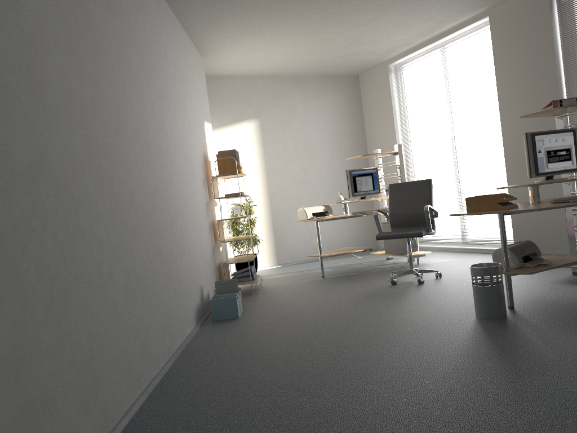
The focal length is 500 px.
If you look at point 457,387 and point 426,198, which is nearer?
point 457,387

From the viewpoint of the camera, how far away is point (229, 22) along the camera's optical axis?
17.7 ft

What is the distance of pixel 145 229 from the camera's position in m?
3.22

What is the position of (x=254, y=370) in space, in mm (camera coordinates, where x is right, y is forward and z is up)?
(-202, 3015, -930)

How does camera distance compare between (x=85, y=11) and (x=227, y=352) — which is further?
(x=227, y=352)

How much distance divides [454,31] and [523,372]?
5.30m

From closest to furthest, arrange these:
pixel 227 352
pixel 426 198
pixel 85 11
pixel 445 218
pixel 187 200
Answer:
1. pixel 85 11
2. pixel 227 352
3. pixel 187 200
4. pixel 426 198
5. pixel 445 218

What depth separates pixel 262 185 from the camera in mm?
7751

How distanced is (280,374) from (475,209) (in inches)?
78.7

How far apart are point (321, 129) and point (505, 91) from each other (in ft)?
10.0

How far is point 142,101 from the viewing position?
351cm

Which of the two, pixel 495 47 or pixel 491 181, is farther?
pixel 491 181

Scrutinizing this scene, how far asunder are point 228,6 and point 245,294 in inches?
120

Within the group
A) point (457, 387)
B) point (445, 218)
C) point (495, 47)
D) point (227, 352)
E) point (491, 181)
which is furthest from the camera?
point (445, 218)

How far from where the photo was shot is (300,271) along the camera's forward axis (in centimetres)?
699

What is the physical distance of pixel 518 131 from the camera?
589cm

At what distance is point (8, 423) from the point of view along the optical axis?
5.18 ft

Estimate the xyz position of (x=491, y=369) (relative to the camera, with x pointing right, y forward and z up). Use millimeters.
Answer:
(1049, 2582, -787)

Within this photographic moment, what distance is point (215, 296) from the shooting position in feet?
15.4

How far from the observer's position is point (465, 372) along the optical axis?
2.57m

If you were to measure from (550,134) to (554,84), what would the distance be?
1655mm

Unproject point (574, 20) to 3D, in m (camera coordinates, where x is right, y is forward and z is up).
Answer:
(2.98, 5.21, 2.05)

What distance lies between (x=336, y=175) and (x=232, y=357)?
5394 mm
